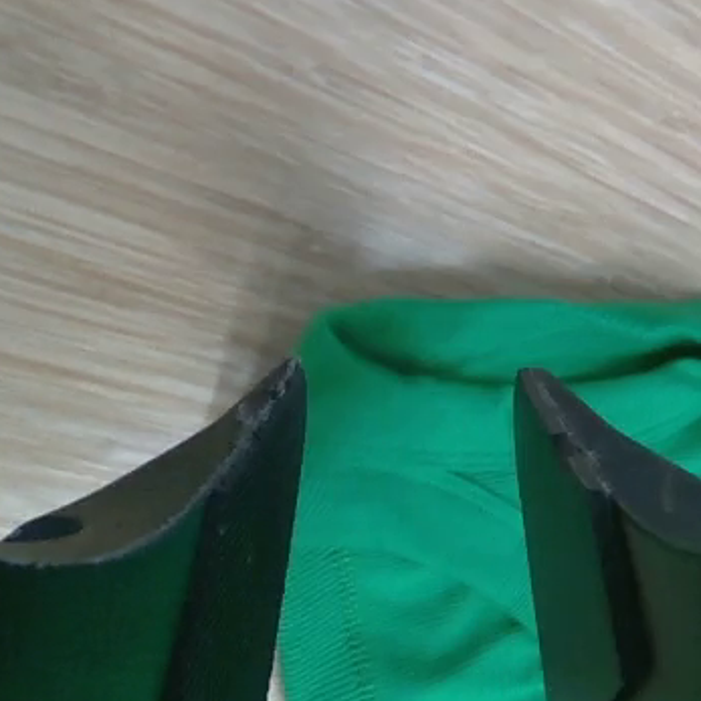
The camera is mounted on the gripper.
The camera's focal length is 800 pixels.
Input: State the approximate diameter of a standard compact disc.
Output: About 12 centimetres.
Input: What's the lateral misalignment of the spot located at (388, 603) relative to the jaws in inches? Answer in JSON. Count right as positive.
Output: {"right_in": -0.3}
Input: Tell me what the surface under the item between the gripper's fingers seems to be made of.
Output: It seems to be made of wood, or something with a wood-grain finish.
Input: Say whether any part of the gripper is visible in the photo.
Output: Yes, two dark gripper fingers are visible at the bottom of the photo.
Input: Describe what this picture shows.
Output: Two dark gripper fingers are positioned over a folded green piece of fabric lying on a light, wood-grained surface.
